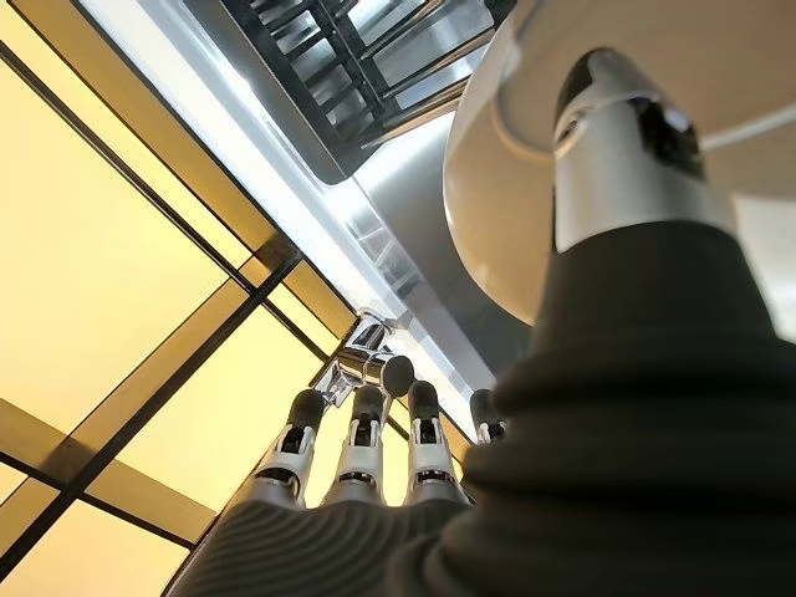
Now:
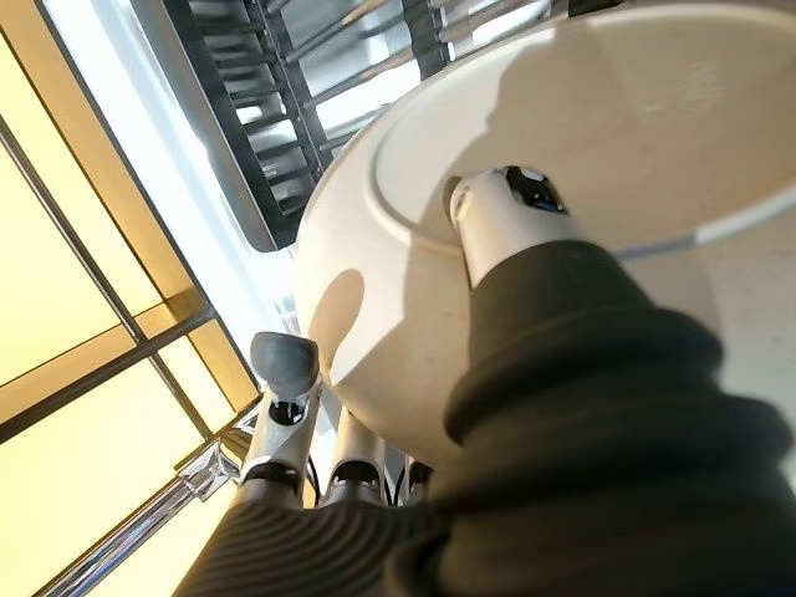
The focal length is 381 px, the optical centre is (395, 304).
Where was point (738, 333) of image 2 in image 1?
out of view
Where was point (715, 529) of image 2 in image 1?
on the gripper
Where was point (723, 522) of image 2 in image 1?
on the gripper
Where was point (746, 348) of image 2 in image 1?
out of view
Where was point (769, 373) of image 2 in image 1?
out of view
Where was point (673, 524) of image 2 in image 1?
on the gripper
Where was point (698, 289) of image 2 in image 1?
out of view
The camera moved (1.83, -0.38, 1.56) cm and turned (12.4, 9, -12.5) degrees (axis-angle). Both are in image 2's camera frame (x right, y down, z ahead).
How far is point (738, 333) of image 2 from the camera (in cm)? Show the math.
Match in image 1: out of view, so can't triangulate
Depth by eye ≈ 7.5 cm
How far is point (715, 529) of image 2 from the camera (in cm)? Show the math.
Match in image 1: it moves with the camera, so can't triangulate
Depth by eye ≈ 4.0 cm
